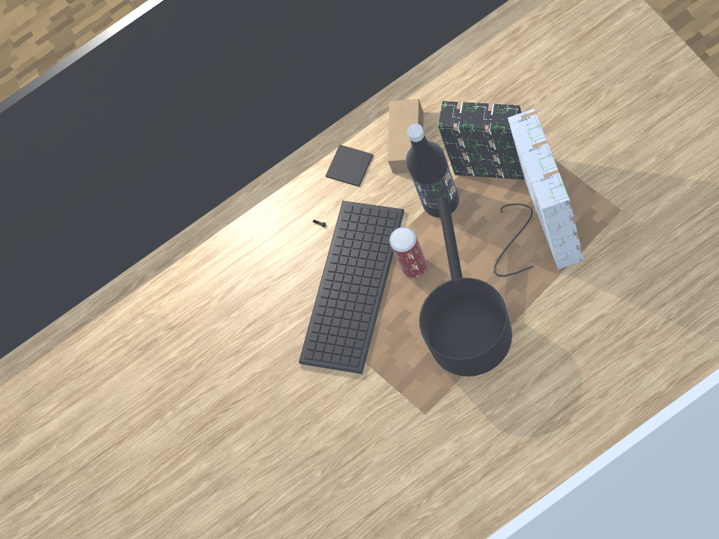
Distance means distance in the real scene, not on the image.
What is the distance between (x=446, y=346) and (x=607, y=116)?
58.4 cm

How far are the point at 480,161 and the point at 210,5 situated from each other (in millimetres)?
616

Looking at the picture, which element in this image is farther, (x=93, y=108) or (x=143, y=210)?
(x=143, y=210)

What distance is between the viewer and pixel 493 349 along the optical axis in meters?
3.726

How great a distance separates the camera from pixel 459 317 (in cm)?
385.0

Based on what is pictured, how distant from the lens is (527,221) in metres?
3.906

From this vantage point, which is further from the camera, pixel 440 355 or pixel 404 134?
pixel 404 134

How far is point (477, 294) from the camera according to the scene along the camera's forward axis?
12.592ft

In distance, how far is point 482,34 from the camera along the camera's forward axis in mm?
4109

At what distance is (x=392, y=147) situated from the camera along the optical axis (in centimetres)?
397.5

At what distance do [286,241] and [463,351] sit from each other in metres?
0.452

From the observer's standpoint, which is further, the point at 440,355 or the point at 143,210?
the point at 143,210

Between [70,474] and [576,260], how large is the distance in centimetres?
108.4

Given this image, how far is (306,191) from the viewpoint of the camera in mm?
4040

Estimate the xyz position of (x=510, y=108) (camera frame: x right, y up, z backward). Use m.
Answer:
(0.291, 0.311, -3.780)

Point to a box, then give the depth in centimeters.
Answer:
[398, 131], 398.7 centimeters

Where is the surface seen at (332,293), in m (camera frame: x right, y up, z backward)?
(-0.053, -0.047, -3.913)

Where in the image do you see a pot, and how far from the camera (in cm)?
(464,316), 384.9 cm

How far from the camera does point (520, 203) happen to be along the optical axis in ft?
12.877
